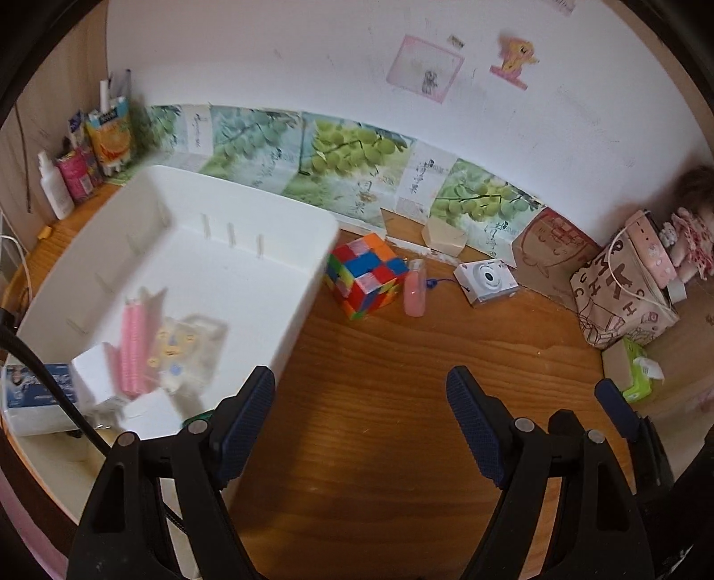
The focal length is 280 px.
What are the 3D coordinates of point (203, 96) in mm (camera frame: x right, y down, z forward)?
(-231, -301, 277)

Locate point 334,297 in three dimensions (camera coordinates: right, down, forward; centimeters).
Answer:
(-2.5, -0.1, 28.5)

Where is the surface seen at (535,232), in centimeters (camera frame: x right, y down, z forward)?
(29.5, -10.9, 37.9)

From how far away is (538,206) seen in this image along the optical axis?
330 mm

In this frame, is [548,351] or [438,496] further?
[548,351]

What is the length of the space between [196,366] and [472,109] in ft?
1.347

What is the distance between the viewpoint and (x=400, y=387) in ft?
0.824

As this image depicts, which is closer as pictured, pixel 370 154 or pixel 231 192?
pixel 231 192

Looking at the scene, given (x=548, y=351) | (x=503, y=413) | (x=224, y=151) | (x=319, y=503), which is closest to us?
(x=503, y=413)

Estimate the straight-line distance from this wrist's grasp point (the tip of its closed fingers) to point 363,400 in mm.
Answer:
122

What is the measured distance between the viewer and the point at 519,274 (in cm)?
37.7

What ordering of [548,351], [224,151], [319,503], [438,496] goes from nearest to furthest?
1. [319,503]
2. [438,496]
3. [548,351]
4. [224,151]

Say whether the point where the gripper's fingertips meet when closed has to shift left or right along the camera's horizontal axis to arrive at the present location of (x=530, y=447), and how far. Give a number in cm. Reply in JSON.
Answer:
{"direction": "right", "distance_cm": 5.0}

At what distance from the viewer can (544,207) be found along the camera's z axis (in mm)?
325

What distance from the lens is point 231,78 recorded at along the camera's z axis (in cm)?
25.6

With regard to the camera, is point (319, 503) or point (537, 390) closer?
point (319, 503)

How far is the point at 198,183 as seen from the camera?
0.745 feet

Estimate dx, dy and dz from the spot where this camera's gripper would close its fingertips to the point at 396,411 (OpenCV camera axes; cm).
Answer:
(3.6, 7.0, 10.8)

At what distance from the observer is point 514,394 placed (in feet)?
0.896

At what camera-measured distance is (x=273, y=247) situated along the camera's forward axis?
0.277m

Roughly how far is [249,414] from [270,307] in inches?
7.42

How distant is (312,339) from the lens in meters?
0.256

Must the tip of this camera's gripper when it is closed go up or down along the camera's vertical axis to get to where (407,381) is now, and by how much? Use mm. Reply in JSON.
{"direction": "down", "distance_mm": 46}

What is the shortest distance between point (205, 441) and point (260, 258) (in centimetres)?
24.8

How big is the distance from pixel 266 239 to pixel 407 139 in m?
0.221

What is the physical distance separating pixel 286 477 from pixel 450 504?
15.6cm

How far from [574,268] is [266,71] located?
0.610m
